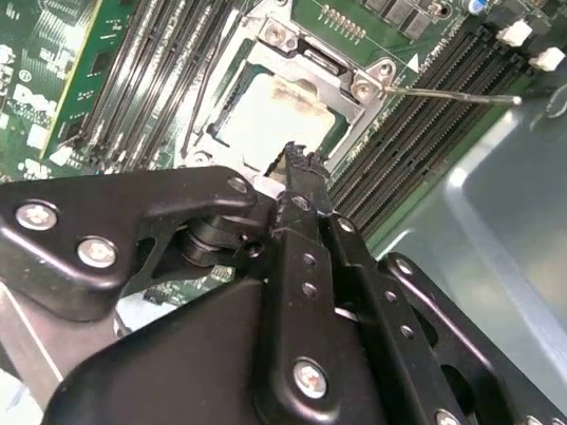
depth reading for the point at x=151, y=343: 6.3 cm
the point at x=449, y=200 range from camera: 21.6 cm
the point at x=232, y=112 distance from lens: 19.0 cm
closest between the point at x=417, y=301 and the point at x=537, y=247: The point at x=417, y=301
